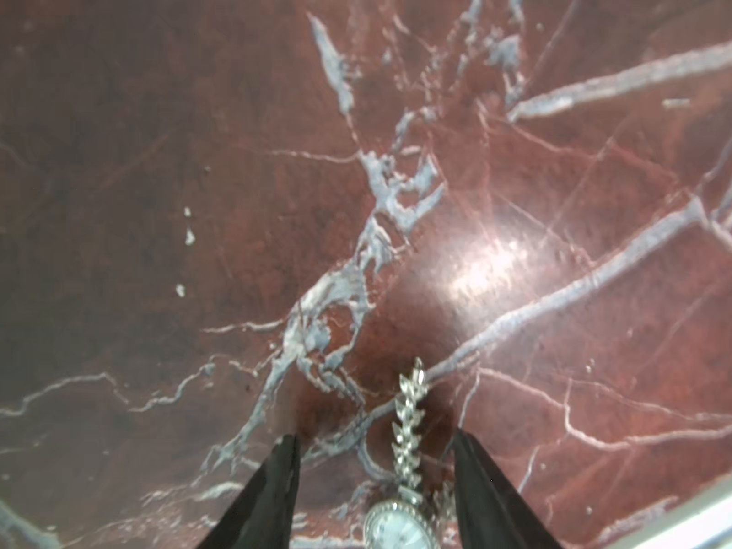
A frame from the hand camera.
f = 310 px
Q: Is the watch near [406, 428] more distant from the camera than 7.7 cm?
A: Yep
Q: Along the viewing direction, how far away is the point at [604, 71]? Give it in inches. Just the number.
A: 3.0
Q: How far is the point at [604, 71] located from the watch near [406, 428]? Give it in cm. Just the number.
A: 10.9
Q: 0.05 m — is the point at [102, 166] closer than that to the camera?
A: Nope
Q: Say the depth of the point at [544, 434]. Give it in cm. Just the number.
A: 10.0
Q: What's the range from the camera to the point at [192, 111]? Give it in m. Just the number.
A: 0.082
